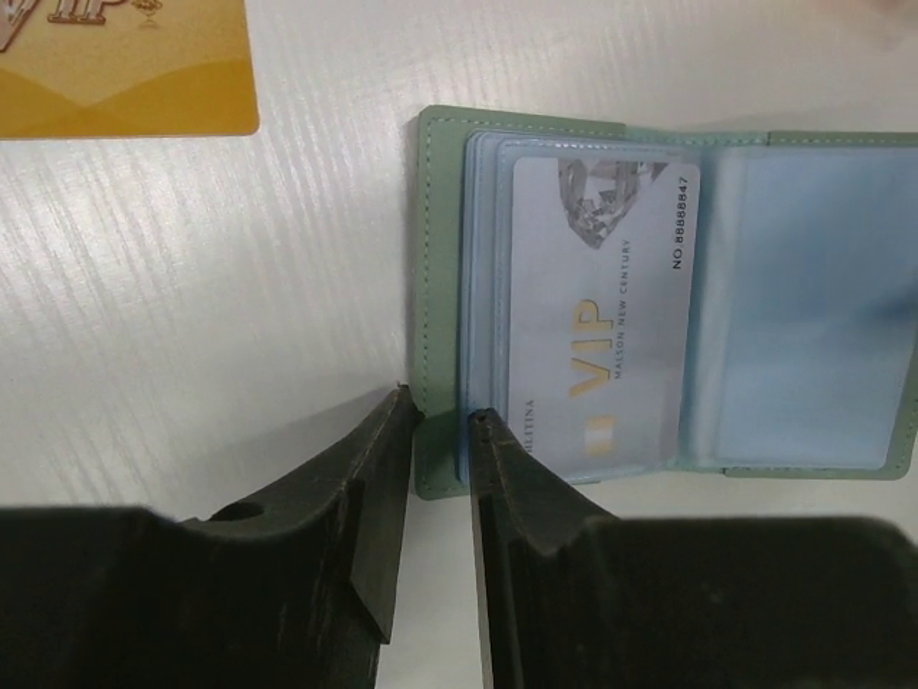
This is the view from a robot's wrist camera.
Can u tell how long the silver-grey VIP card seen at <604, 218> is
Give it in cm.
9.0 cm.
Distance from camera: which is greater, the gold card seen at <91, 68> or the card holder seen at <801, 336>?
The card holder.
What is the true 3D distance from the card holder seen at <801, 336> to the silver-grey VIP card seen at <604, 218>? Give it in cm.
7.0 cm.
